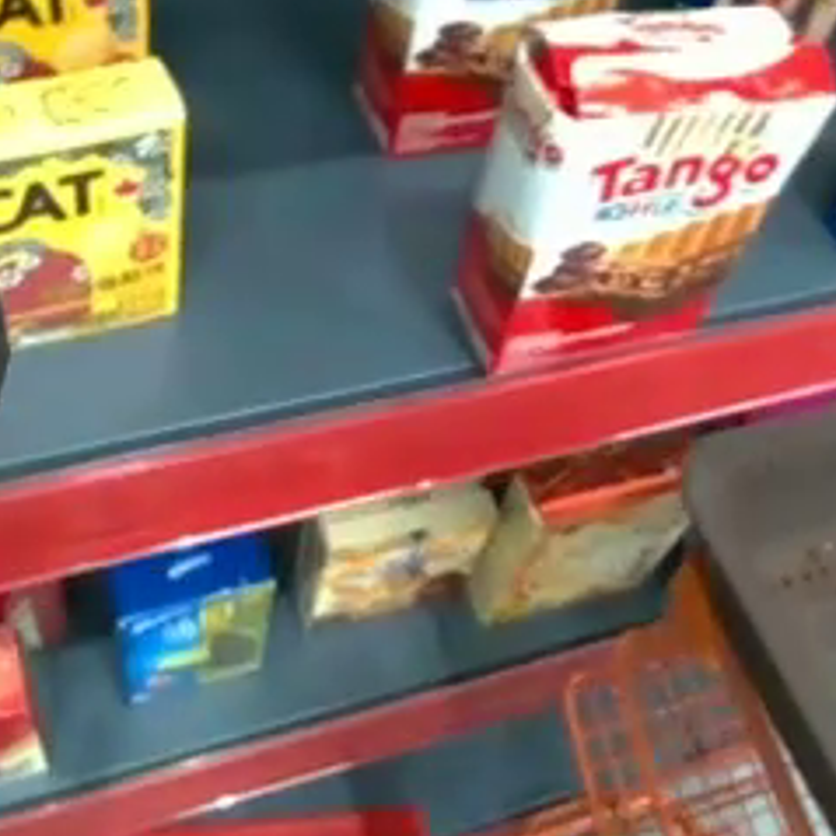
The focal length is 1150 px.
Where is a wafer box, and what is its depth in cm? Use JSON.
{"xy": [666, 99], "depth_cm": 36.4}
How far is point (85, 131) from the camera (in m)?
0.363
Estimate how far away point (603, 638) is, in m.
0.877
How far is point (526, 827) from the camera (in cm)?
117.5
